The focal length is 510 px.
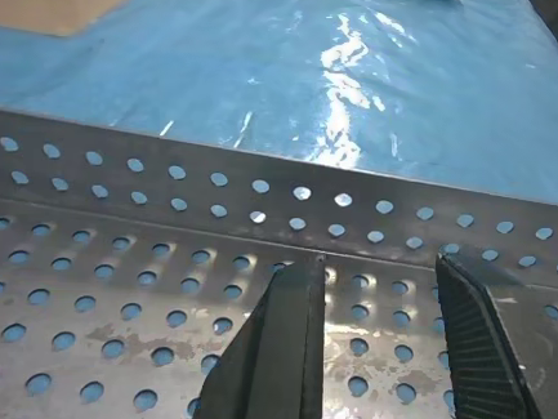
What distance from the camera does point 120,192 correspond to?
188mm

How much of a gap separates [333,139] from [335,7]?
0.221 metres

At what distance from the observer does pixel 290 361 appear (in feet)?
0.213

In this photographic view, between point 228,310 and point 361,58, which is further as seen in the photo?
point 361,58

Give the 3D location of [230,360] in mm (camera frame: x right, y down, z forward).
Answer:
(-7, 21, 71)

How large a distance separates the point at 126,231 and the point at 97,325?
0.042m

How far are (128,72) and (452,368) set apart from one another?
24.7 centimetres

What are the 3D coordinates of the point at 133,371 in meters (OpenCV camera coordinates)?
(-0.041, 0.047, 0.145)

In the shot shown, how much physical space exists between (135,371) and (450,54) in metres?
0.324

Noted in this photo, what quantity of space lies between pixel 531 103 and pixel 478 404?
0.982 feet

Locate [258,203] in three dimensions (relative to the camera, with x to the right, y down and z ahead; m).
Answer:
(-0.007, -0.002, 0.182)

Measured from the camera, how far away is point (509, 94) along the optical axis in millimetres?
324

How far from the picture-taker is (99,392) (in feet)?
0.462

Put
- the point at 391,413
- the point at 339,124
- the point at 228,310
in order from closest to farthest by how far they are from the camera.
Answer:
the point at 391,413, the point at 228,310, the point at 339,124

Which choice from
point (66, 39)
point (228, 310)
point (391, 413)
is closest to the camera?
point (391, 413)

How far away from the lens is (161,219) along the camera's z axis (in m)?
0.191

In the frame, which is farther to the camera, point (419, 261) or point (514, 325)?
point (419, 261)

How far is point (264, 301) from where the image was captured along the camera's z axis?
0.260 ft

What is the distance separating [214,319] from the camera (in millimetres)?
163

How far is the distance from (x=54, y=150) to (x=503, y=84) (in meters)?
0.288

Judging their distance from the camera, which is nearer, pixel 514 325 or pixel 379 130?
pixel 514 325

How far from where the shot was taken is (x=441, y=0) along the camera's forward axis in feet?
1.619

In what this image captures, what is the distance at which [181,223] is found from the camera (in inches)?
7.52
